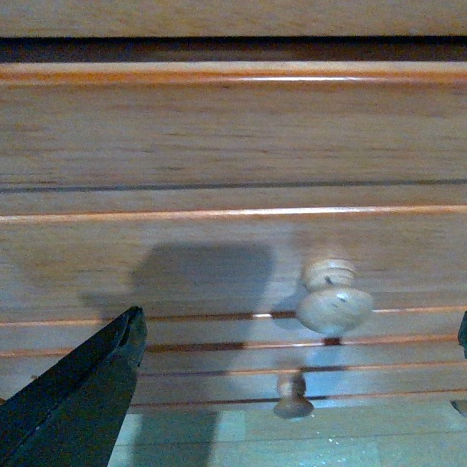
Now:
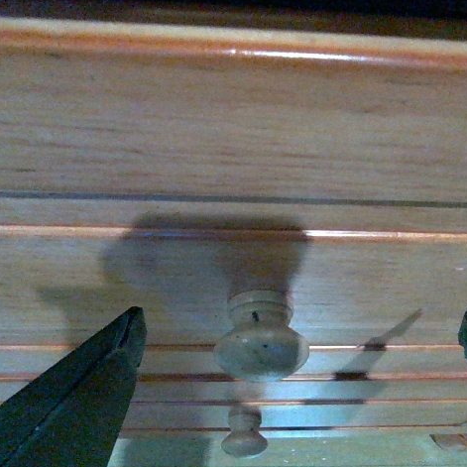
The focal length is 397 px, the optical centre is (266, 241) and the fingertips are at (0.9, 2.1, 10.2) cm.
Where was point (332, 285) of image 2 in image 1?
[390, 252]
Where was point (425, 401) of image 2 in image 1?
[458, 363]
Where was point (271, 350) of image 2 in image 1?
[349, 304]
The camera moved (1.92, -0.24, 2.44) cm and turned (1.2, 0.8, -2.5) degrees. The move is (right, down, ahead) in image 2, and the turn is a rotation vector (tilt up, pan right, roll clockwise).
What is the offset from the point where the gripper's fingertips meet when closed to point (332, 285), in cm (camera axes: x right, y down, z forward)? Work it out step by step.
Same point in image 1: (390, 252)
Lens distortion: small
With the camera's turn undone = (390, 252) rotated by (-1.2, -0.8, 2.5) degrees = (383, 266)
Shift in x = 383 - 332 = 51 px
Pixels from centre = 383 - 266 = 117 px
Depth = (focal length * move right - pixels from centre * move ahead) / shift = (397 * 1.92 - 117 * 2.44) / 51 = (762.24 - 285.48) / 51 = 476.76 / 51 = 9.3 cm
Right of the camera = (x - centre x) * depth / focal length = (332 - 266) * 9.3 / 397 = 1.5 cm
Down from the camera = (y - centre y) * depth / focal length = (285 - 241) * 9.3 / 397 = 1.0 cm
Offset = (right, down, depth) - fingertips = (1.5, 1.0, 9.3) - (0.9, 2.1, 10.2) = (0.6, -1.1, -0.9) cm
If I closed now, would that point be between the fingertips? maybe
